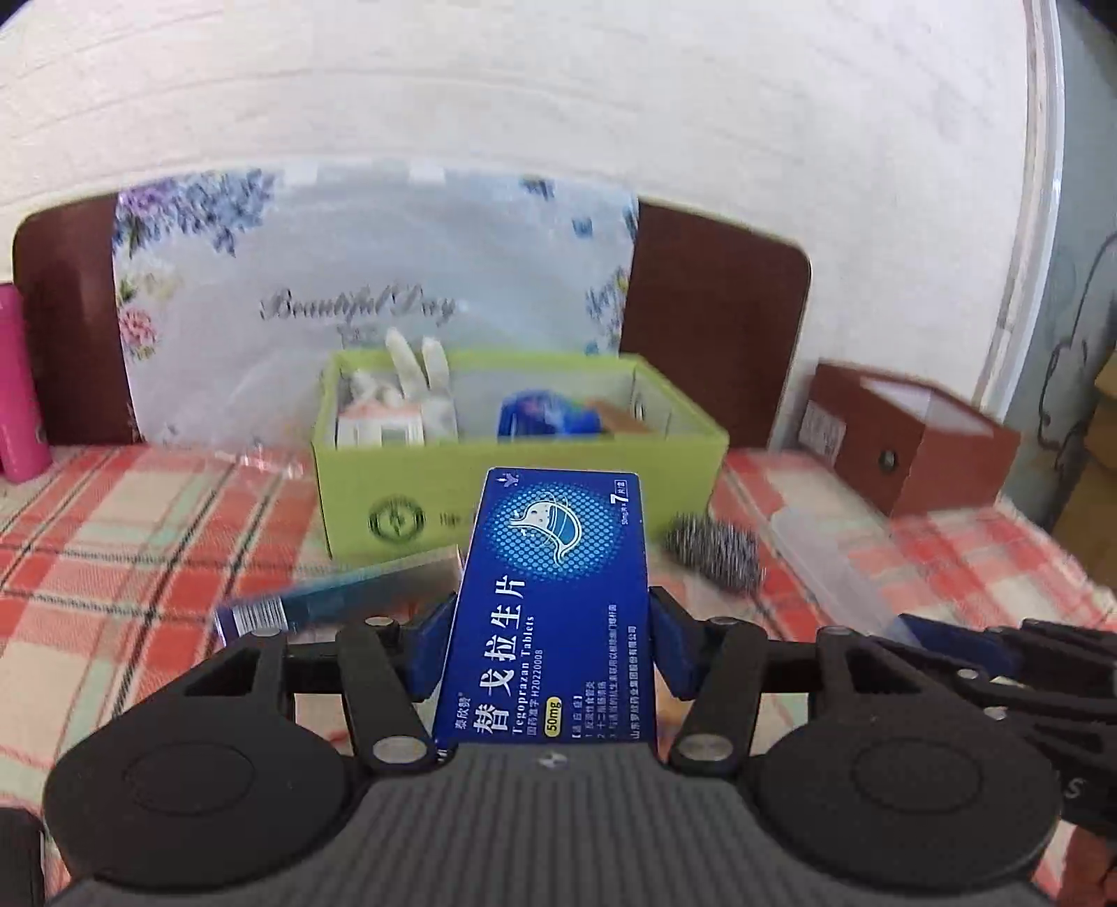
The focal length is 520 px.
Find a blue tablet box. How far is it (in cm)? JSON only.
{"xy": [549, 659], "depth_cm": 12.2}
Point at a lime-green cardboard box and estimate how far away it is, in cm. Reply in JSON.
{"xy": [389, 501], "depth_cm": 30.2}
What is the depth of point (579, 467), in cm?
32.7
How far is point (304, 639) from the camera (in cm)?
24.0
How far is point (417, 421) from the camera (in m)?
0.402
